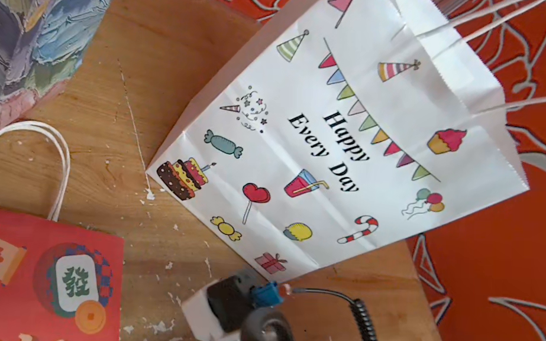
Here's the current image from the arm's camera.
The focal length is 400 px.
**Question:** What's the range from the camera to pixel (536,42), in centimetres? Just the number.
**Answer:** 81.9

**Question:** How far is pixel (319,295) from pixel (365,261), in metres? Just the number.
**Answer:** 0.140

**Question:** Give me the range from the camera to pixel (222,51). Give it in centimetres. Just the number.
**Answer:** 64.1

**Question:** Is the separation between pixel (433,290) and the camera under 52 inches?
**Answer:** Yes.

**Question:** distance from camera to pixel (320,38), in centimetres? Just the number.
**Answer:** 33.6

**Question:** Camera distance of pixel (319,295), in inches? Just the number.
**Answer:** 21.7

